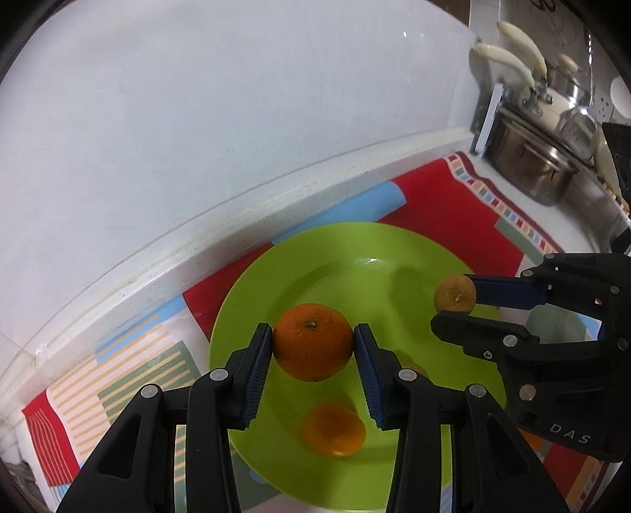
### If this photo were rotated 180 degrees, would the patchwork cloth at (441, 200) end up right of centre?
no

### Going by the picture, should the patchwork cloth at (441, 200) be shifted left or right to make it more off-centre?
right

